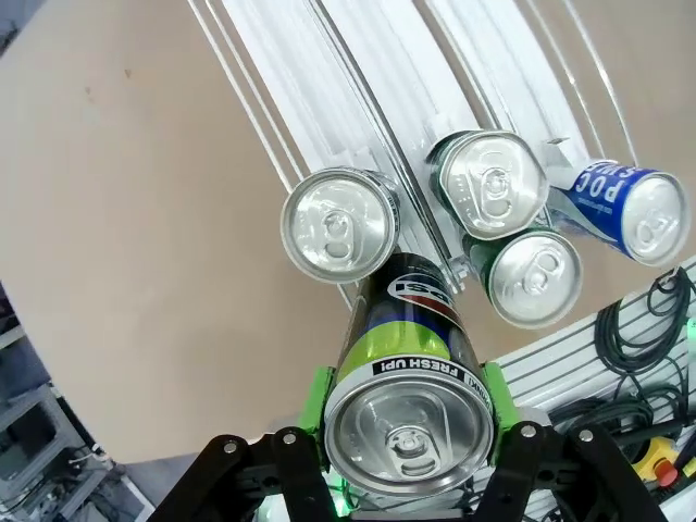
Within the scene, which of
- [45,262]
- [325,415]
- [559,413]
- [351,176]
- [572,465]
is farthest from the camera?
[559,413]

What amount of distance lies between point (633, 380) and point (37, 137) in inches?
34.62

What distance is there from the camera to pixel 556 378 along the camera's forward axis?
1.653 ft

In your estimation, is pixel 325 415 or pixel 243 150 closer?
pixel 325 415

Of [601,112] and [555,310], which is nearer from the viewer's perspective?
[555,310]

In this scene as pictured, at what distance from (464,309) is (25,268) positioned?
535mm

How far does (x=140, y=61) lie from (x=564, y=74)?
38.3cm

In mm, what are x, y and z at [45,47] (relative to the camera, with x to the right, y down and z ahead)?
(-354, -257, 310)

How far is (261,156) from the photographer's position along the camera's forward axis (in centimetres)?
32.0

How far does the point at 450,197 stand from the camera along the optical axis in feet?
0.570

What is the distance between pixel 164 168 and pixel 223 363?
205 millimetres

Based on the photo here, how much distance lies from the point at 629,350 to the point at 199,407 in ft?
1.944

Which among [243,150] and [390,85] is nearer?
[390,85]

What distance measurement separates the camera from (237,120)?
1.029 ft

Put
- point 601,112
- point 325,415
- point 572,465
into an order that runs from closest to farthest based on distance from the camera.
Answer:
point 572,465
point 325,415
point 601,112

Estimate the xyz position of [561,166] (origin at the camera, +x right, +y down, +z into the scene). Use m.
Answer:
(0.159, -0.073, 0.256)

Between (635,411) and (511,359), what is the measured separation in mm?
247

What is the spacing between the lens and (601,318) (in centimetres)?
46.1

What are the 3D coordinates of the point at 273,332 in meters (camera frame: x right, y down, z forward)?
(-0.070, 0.063, 0.370)

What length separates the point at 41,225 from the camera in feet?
1.232

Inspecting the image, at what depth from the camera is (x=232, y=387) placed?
0.397 m

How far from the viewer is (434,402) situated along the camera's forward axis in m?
0.105

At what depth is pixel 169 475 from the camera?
1759 millimetres
